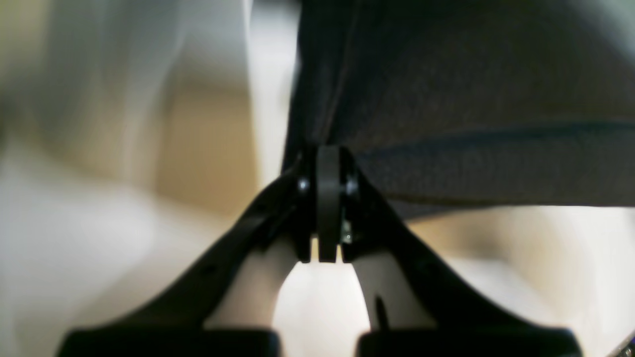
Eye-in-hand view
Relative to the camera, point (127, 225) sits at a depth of 235 mm.
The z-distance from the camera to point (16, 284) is 227 mm.
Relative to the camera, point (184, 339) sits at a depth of 40 mm.
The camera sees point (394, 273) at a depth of 66 mm.
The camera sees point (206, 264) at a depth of 64 mm.
